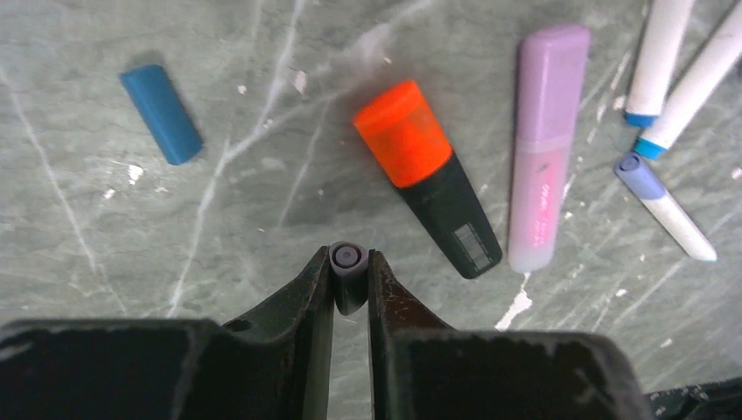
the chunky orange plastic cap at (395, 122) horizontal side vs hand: right
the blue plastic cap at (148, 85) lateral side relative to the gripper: left
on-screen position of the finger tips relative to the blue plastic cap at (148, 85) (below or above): below
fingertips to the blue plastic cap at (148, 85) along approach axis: 2.1 centimetres
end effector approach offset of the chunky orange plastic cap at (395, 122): 2.7 centimetres
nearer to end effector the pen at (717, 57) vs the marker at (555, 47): the marker
